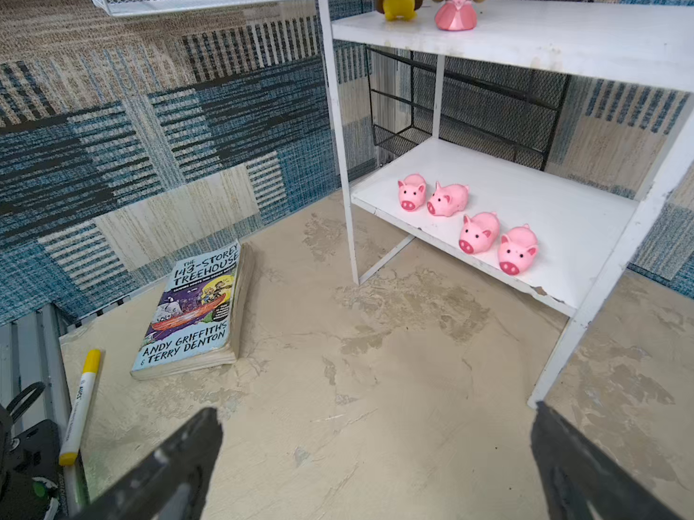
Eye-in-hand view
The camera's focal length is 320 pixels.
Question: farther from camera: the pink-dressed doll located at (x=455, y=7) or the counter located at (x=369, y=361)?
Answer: Farther: the counter

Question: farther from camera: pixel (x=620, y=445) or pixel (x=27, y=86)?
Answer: Farther: pixel (x=27, y=86)

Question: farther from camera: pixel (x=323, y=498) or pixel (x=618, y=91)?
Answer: Farther: pixel (x=618, y=91)

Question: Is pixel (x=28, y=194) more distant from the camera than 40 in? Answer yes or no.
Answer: No.

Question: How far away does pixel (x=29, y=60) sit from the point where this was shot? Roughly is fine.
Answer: Roughly 17 in.

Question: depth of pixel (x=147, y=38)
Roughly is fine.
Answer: Approximately 19 in.

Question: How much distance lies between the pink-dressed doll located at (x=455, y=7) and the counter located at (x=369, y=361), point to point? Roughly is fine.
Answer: Best guess: 14 in.

